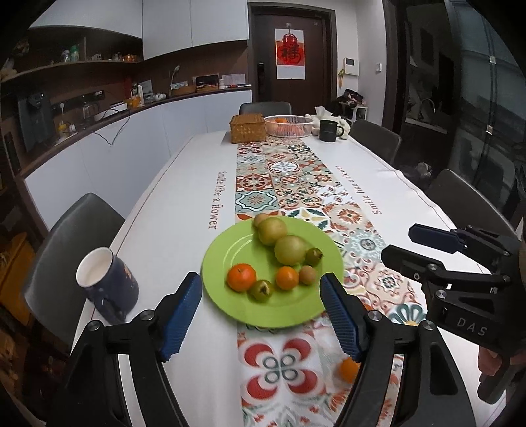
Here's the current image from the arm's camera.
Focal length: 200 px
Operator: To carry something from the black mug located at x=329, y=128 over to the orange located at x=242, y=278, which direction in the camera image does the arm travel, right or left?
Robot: left
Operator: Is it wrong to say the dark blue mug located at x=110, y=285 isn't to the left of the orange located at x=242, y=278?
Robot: yes
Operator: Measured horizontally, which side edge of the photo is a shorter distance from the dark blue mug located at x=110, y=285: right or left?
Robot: left
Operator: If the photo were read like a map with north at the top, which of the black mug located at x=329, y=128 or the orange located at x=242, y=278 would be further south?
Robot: the orange
